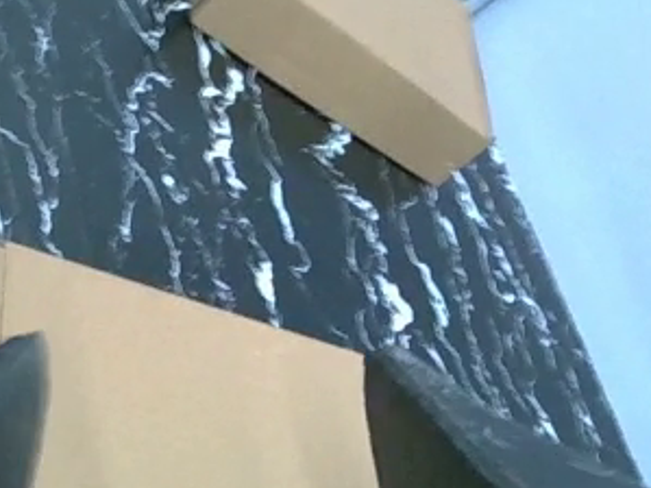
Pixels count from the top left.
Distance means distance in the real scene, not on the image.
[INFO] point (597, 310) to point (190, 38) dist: 46.8 centimetres.
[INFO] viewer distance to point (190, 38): 58.1 centimetres.
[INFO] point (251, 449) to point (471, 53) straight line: 49.6 centimetres.
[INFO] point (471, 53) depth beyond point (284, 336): 34.9 centimetres.
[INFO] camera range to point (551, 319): 77.0 centimetres.
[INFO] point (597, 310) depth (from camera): 82.6 centimetres.
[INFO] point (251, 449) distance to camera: 35.8 centimetres.
